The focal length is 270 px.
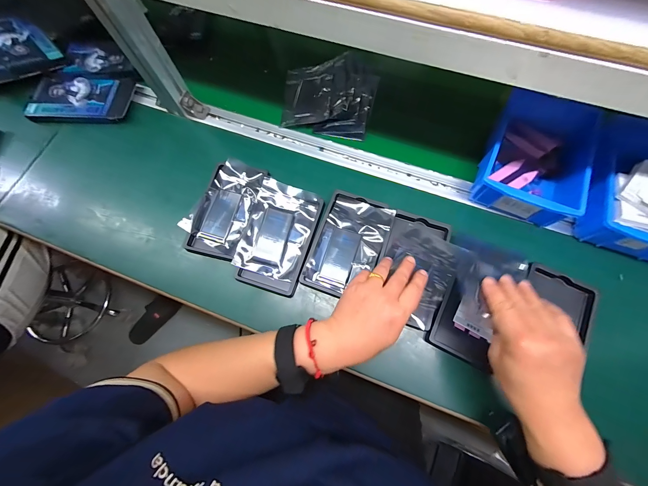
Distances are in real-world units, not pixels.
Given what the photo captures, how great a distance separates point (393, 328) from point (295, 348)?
0.109 meters

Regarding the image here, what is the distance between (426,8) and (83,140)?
0.580 m

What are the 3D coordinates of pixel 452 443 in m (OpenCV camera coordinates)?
(0.364, 0.569, 0.773)

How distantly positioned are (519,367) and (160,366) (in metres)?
0.369

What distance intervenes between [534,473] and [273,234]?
0.400m

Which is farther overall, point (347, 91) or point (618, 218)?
point (347, 91)

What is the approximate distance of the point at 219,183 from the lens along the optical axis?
1.477 feet

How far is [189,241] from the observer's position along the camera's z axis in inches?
16.54

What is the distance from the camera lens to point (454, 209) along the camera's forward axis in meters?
0.627

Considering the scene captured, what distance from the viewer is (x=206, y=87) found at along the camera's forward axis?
562mm

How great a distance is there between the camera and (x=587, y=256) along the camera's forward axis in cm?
55.9

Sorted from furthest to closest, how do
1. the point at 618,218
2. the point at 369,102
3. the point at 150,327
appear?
the point at 150,327, the point at 369,102, the point at 618,218

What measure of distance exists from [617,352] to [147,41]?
3.137ft

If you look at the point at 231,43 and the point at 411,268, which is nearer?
the point at 411,268

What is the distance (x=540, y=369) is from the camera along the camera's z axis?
0.834 ft

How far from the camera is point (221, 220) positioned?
434 mm

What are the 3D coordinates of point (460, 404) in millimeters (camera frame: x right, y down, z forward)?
(171, 202, 342)

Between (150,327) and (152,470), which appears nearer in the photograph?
(152,470)

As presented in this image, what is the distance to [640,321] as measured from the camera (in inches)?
19.26

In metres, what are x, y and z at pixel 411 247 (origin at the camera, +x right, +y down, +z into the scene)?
(0.130, 0.006, 0.404)

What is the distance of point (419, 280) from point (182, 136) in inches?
18.99

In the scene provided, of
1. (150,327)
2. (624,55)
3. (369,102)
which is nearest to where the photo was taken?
(624,55)

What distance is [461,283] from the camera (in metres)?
0.366
